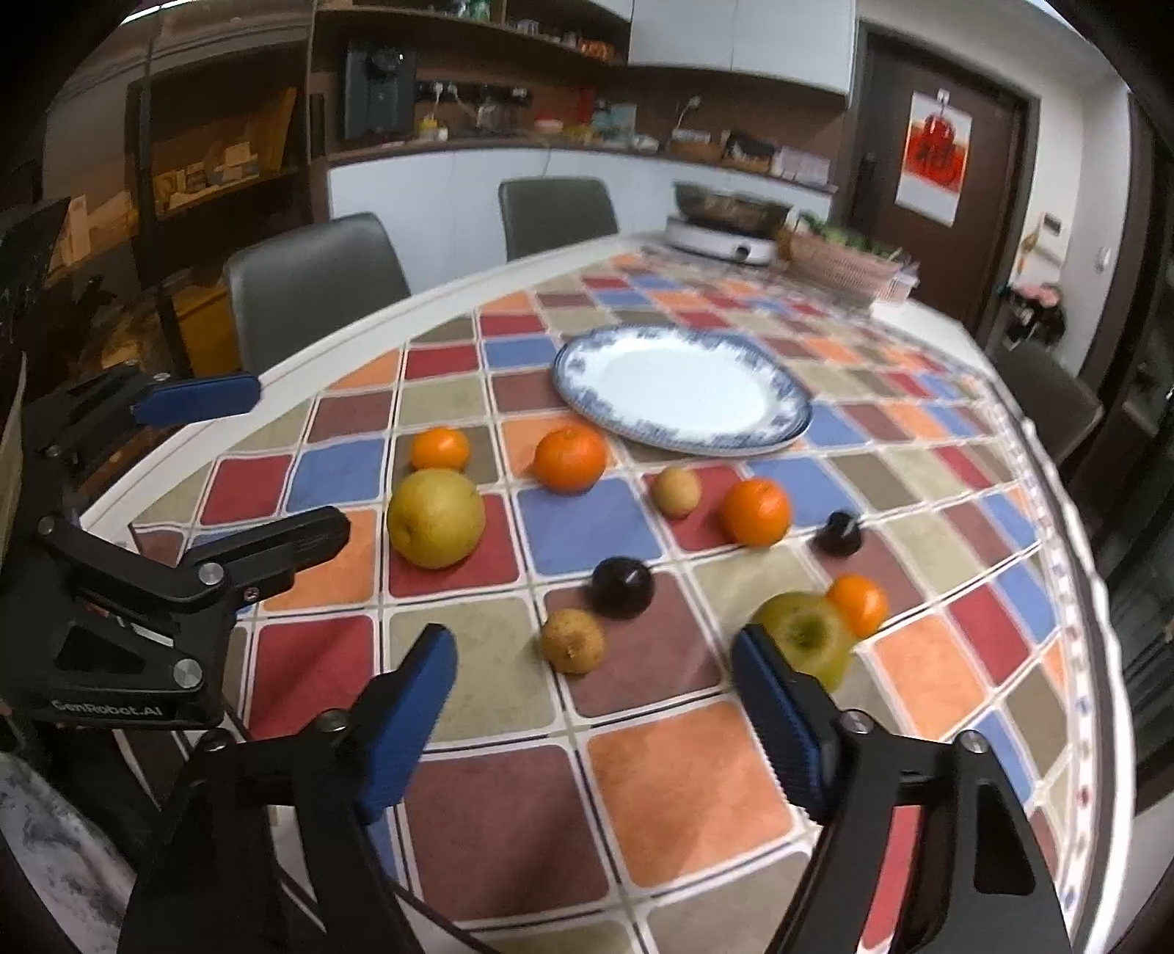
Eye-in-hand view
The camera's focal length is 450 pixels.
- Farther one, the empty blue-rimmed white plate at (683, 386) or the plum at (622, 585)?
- The empty blue-rimmed white plate
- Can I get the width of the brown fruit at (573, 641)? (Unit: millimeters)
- 27 mm
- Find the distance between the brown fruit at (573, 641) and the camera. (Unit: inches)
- 6.8 in
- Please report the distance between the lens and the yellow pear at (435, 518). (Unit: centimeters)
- 19.4 cm
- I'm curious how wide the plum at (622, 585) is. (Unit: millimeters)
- 32 mm
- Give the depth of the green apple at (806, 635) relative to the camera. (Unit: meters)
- 0.158 m
